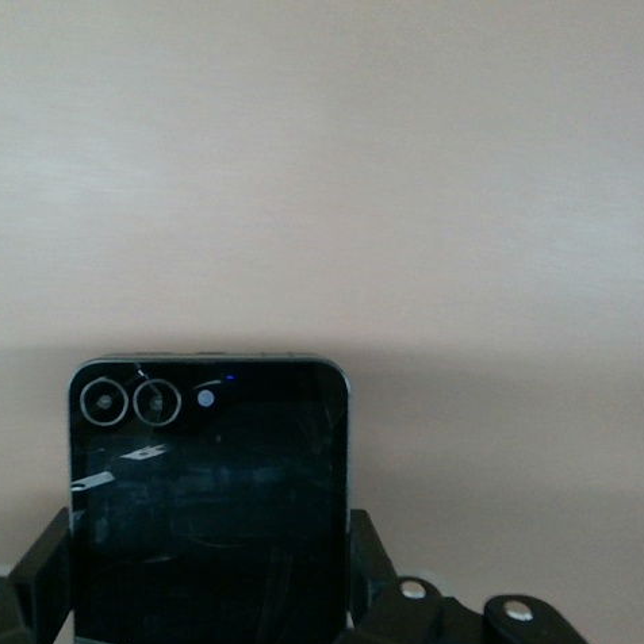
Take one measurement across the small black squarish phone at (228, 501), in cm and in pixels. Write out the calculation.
True size ≈ 6.9 cm
Edges: (72, 501), (347, 501)
Size in pixels = 347 - 72 = 275 px
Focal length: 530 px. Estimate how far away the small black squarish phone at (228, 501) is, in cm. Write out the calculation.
Distance = focal length × true size / size in pixels = 530 × 6.9 / 275 = 13.3 cm
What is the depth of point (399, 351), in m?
0.203
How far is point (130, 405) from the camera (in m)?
0.129
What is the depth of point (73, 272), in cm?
18.8
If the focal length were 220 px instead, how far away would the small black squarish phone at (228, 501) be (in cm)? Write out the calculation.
Distance = focal length × true size / size in pixels = 220 × 6.9 / 275 = 5.5 cm
